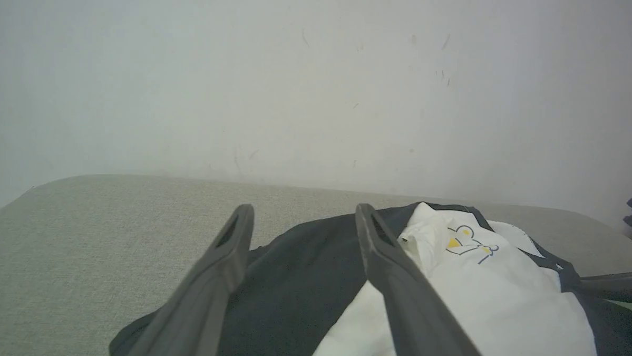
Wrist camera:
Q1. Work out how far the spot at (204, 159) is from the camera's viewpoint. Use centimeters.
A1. 56.1

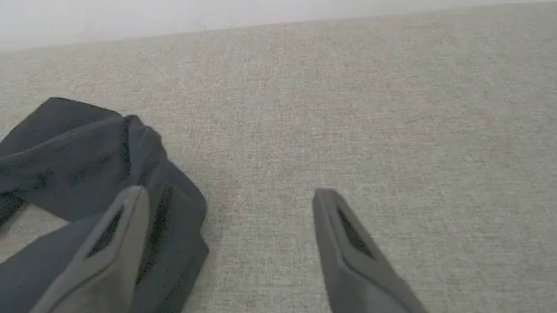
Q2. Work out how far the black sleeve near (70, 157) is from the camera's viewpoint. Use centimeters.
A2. 20.0

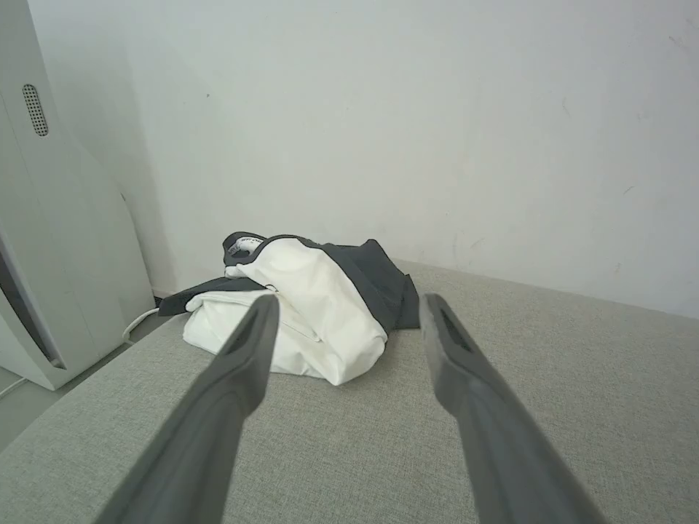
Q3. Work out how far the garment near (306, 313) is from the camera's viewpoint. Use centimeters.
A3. 31.7

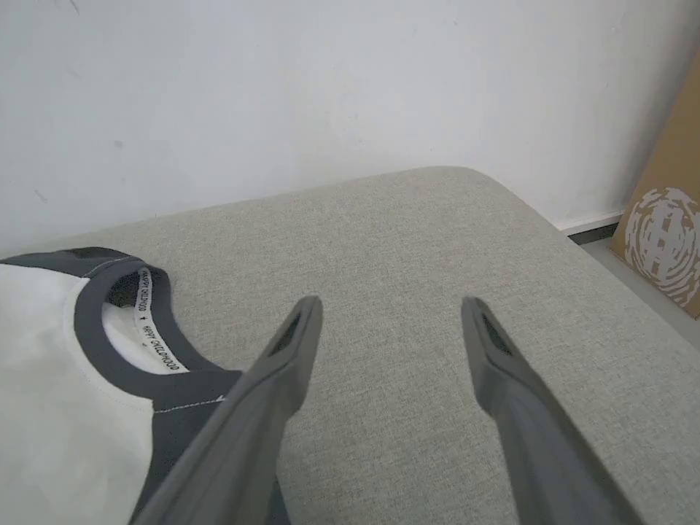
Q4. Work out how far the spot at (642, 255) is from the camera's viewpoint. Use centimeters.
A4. 72.0

